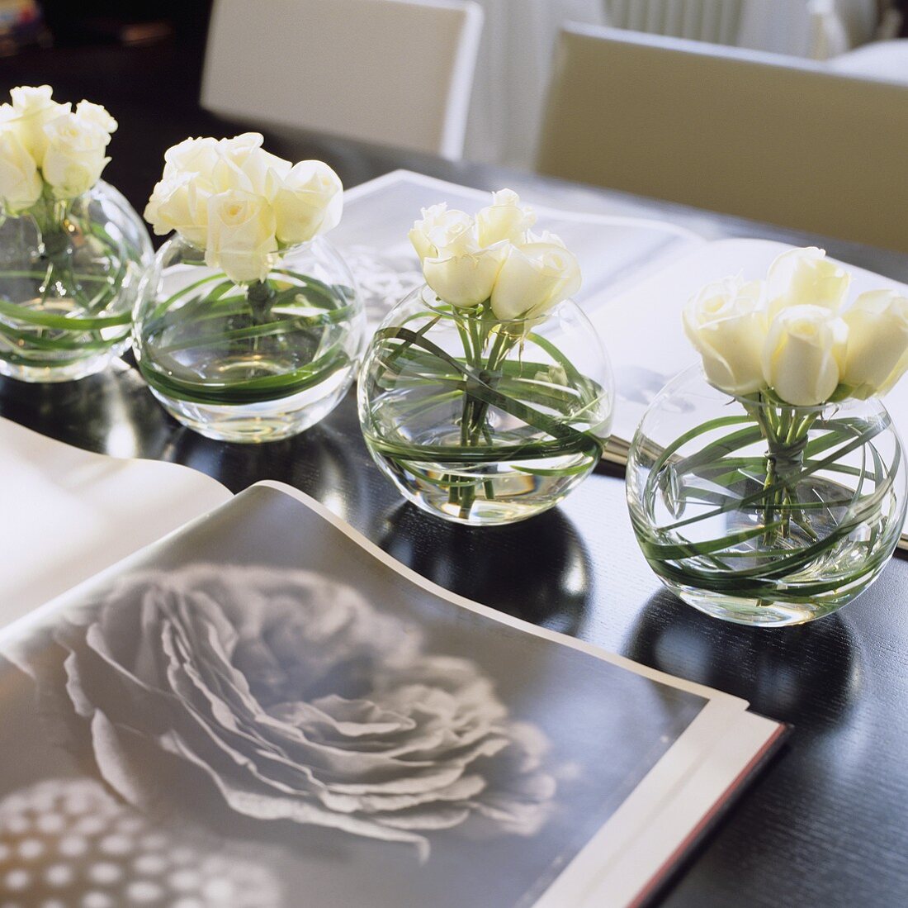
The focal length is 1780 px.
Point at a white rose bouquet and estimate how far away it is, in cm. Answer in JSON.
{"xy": [486, 363], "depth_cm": 88.7}
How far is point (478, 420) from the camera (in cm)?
89.6
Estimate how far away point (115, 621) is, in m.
0.830
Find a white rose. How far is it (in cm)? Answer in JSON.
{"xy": [729, 334], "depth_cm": 78.2}
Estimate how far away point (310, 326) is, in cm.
98.5
